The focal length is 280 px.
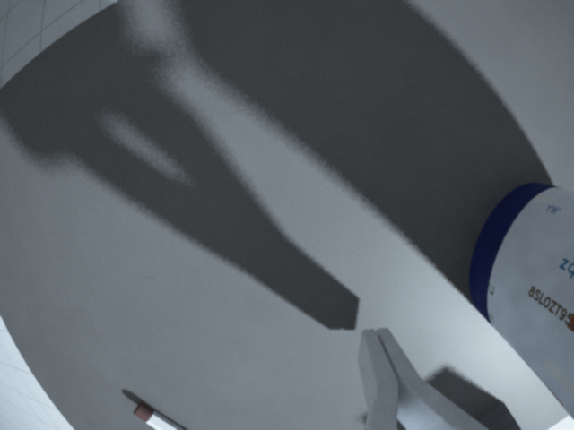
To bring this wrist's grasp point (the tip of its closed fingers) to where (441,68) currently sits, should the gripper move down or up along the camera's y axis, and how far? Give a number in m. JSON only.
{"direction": "up", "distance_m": 0.102}

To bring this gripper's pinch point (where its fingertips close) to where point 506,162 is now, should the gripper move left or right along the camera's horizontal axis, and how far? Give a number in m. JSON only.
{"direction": "right", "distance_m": 0.055}

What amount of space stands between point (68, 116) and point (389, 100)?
5.19 inches

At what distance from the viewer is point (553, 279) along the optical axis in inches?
1.98

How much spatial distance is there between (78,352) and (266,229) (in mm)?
145

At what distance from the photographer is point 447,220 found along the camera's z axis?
0.303 feet

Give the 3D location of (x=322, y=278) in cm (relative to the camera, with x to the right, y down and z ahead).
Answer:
(1.3, 2.3, 10.0)

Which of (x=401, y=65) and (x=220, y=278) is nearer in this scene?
(x=401, y=65)

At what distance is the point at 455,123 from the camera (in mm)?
84

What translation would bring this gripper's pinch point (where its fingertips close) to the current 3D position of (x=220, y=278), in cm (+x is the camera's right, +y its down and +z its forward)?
(-5.8, -2.5, 0.8)

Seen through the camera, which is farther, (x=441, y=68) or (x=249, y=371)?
(x=249, y=371)

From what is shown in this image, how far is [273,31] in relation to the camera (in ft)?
0.27

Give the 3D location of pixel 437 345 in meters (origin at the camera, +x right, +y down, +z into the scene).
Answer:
(0.068, 0.059, 0.104)

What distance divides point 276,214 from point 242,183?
0.02m

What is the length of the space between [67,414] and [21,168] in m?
0.21

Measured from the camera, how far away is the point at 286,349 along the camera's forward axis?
4.26 inches

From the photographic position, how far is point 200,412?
4.84 inches

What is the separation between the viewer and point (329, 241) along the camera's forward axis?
97mm

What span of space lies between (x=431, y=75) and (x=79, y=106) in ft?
0.46

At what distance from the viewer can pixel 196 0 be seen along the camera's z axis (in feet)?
0.26

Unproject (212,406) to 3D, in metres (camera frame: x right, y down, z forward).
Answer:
(-0.040, 0.102, 0.121)

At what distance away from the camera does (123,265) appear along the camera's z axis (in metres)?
0.10

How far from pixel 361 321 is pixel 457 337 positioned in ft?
0.17

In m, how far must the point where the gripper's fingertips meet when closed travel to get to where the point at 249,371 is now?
0.06
